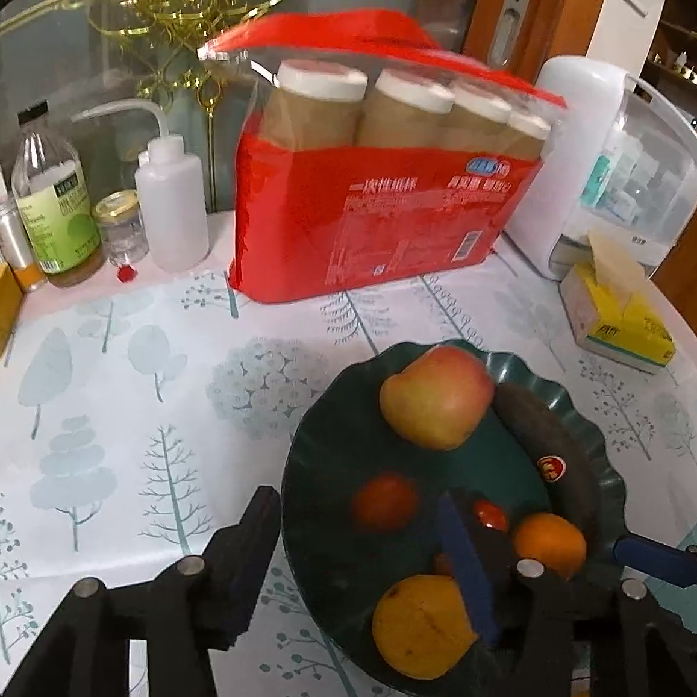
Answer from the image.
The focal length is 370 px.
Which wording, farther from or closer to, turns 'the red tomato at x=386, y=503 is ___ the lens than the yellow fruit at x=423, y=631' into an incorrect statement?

closer to

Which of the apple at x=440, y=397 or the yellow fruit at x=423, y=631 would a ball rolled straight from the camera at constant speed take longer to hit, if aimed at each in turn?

the apple

